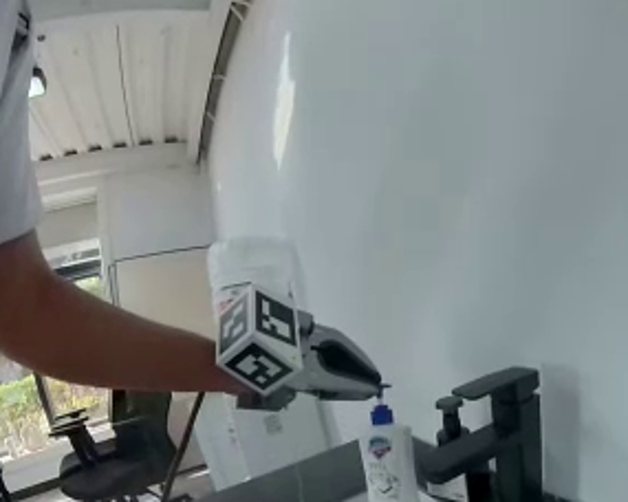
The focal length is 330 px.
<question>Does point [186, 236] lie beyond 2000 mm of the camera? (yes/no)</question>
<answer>yes</answer>
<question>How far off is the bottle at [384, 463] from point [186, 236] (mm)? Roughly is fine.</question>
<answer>3225 mm</answer>
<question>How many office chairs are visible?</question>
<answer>There is one office chair.</answer>
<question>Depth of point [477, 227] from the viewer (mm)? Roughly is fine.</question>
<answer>417 mm</answer>
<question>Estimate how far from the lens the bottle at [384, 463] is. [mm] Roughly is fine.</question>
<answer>338 mm</answer>
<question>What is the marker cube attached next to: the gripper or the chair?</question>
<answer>Gripper</answer>
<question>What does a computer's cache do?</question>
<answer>A cache keeps frequently used data close at hand so it can be accessed faster.</answer>
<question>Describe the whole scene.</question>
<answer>A person's arm reaches in from the left toward a sink area with a black faucet, and a gripper with a black-and-white marker cube is at the end of it. The gripper is at the top of a white container with a blue top. Behind are a pale wall, a dark chair and a window with greenery outside.</answer>
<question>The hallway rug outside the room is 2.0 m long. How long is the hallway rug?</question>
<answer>2.0 m</answer>
